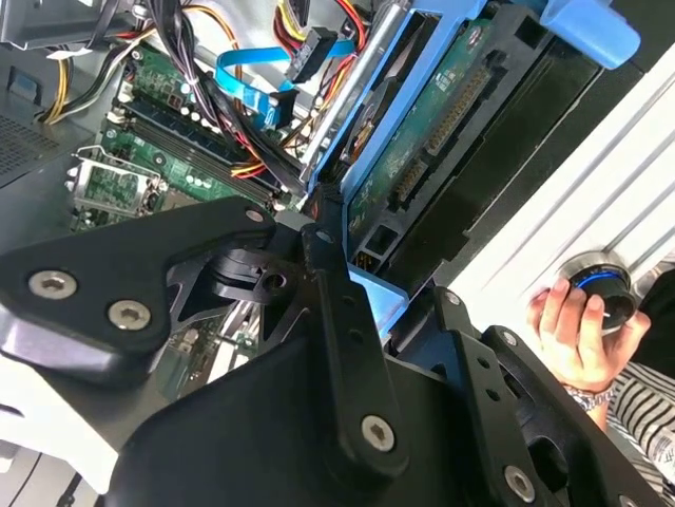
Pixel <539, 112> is 25.8 centimetres above the work surface.
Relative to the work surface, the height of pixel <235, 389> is 31.9 centimetres.
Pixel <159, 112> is 2.4 centimetres above the work surface.
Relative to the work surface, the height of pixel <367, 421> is 32.3 centimetres.
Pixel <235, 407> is 32.3 centimetres above the work surface.
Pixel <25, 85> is 0.0 centimetres above the work surface.
